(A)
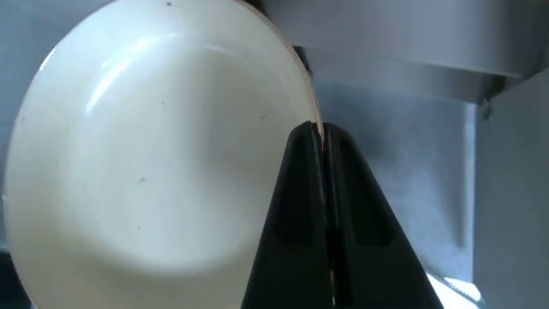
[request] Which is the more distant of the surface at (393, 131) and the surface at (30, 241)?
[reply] The surface at (393, 131)
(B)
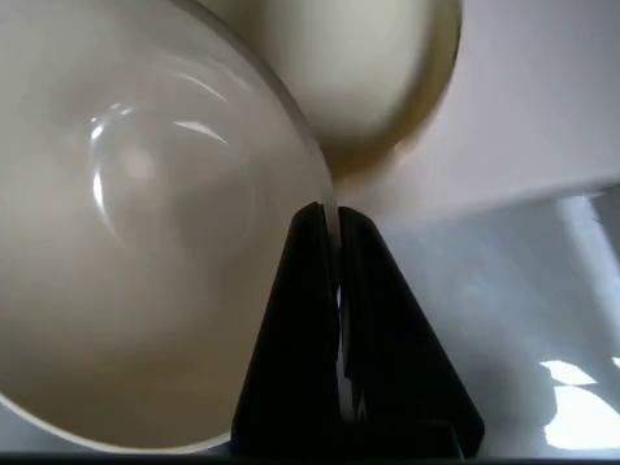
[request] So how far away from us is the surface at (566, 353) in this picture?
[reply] 541 millimetres
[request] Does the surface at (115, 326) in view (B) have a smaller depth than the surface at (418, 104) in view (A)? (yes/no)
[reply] Yes
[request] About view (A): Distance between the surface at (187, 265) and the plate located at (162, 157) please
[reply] 54 millimetres
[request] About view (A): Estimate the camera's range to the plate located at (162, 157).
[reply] 184 millimetres
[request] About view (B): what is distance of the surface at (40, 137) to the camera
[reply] 168 millimetres
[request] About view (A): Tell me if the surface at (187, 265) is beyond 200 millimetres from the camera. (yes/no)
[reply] No
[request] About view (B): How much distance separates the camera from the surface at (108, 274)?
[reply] 186 millimetres
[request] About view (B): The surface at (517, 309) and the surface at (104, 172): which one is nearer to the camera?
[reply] The surface at (104, 172)
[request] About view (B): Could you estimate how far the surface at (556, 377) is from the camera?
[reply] 547 millimetres
